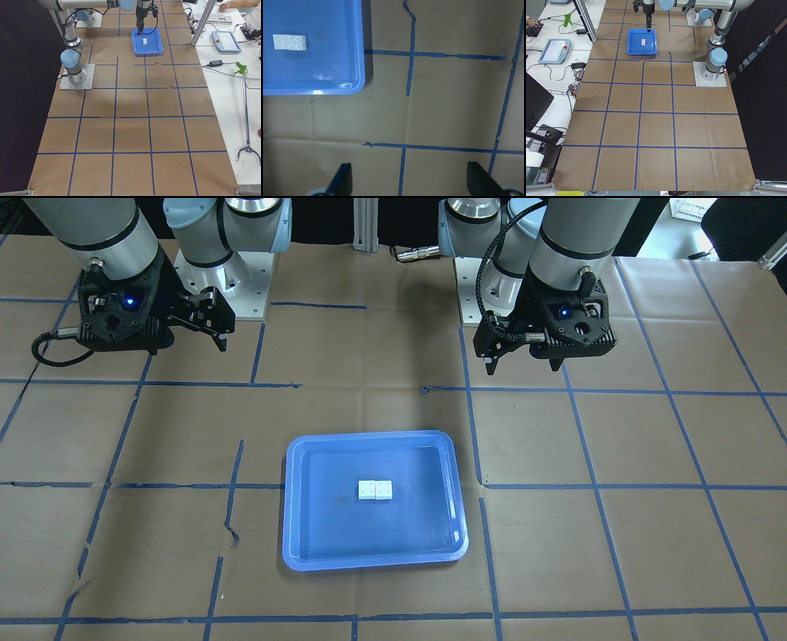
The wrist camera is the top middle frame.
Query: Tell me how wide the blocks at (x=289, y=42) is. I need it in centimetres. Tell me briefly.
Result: The breadth of the blocks at (x=289, y=42) is about 3.3 cm.
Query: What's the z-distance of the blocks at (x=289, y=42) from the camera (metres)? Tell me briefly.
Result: The estimated depth of the blocks at (x=289, y=42) from the camera is 0.415 m.
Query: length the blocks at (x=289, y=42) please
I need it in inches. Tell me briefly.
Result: The longest side of the blocks at (x=289, y=42) is approximately 2.7 in.
